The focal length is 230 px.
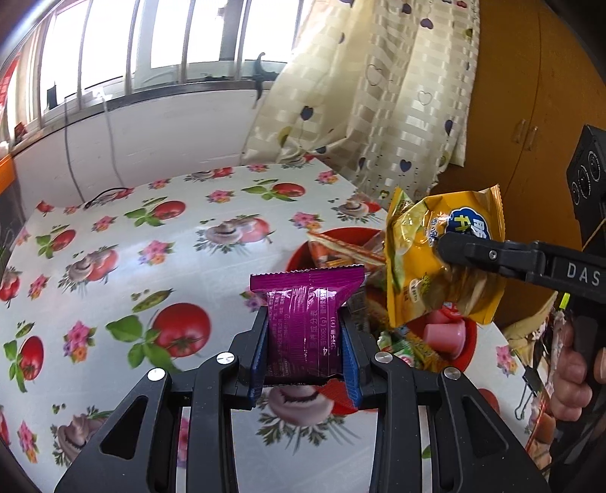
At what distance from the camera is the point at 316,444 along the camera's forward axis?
5.74 inches

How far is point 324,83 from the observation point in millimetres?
501

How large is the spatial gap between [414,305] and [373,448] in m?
0.14

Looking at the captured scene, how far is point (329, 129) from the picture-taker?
1.935 ft

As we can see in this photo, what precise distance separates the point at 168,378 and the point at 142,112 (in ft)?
1.93

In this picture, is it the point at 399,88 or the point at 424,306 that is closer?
the point at 424,306

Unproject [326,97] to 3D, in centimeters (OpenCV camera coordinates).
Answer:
(7.1, -44.5, 54.9)

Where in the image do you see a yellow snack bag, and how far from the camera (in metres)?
(417, 273), 0.132 metres

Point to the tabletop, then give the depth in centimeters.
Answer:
(114, 266), 25.2 centimeters

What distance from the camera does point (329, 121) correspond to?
588 mm

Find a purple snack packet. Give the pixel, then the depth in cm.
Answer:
(303,322), 10.2 cm

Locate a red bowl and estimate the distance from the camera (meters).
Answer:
(299, 258), 0.240 meters

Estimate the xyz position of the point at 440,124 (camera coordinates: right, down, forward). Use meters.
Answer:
(0.497, -0.462, 0.625)

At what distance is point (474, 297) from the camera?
4.41 inches

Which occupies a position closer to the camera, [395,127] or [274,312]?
[274,312]

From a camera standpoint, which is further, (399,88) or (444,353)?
(399,88)

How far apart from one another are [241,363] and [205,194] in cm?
41.5

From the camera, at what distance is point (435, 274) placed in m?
0.12

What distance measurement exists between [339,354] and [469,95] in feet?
3.30

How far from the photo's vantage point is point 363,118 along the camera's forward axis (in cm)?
45.1

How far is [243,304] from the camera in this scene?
0.813 ft

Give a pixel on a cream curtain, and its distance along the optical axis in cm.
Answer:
(379, 95), 42.3 cm
